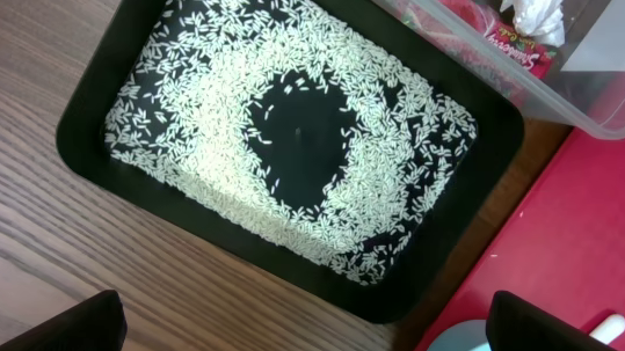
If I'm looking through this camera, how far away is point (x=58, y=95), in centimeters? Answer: Approx. 25.6 centimeters
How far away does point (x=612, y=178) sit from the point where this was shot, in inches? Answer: Approx. 12.9 inches
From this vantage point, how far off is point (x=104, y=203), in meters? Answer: Approx. 0.275 meters
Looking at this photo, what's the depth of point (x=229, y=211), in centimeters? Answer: Approx. 28.6 centimeters
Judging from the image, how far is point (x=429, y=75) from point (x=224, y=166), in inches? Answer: Approx. 6.6 inches
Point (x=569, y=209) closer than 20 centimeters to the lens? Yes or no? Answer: No
